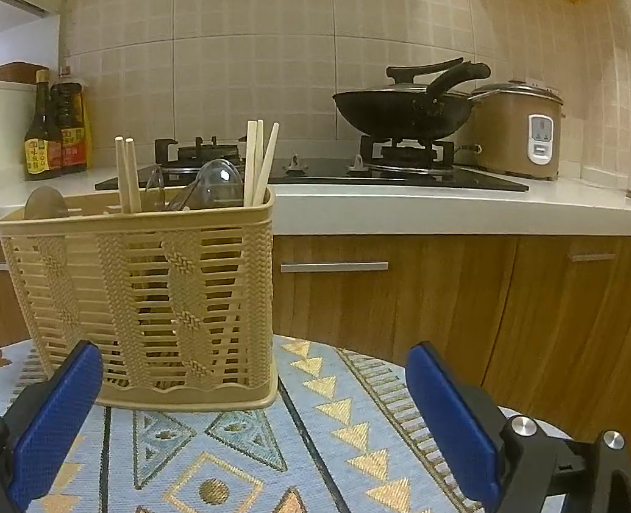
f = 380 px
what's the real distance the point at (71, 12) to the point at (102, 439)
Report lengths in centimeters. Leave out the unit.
117.9
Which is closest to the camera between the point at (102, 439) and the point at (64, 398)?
point at (64, 398)
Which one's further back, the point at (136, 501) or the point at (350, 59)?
point at (350, 59)
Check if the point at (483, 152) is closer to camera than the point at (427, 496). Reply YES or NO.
NO
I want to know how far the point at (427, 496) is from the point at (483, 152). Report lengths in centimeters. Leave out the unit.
95.4
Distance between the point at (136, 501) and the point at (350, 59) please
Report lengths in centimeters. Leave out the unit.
106.6
